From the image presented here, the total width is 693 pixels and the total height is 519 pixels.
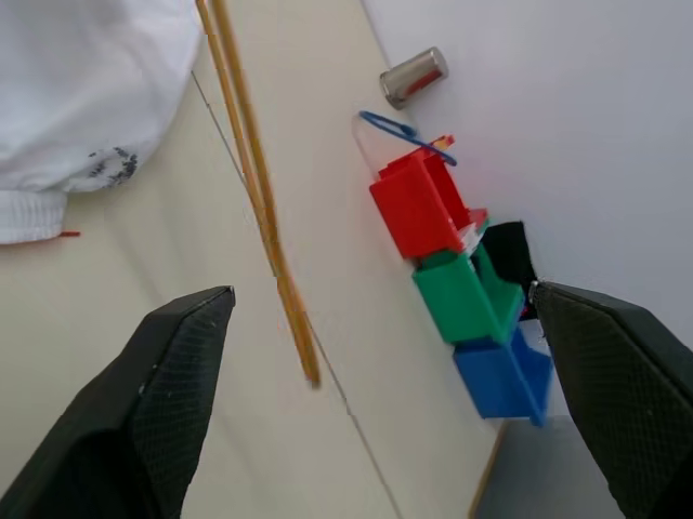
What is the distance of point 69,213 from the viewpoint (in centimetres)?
23.2

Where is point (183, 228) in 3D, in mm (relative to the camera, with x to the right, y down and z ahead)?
(-106, -20, 287)

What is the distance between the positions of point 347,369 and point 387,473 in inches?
4.05

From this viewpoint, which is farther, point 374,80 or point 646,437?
point 374,80

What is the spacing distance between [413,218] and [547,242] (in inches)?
10.06

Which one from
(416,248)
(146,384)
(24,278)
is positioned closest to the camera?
(146,384)

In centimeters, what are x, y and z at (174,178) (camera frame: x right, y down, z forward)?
(-11.4, -5.5, 29.3)

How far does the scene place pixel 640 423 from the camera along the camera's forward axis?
0.215 feet

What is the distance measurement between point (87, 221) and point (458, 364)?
0.469 metres

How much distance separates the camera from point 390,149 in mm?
595

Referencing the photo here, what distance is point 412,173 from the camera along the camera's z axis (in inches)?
19.03

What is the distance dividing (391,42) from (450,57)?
0.099m

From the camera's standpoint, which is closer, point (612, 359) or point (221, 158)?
point (612, 359)

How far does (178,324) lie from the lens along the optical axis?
0.241 ft

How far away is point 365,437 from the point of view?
0.378 metres

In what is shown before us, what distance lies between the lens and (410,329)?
501 mm

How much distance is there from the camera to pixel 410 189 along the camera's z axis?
1.618 ft

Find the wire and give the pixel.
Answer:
[261,207]
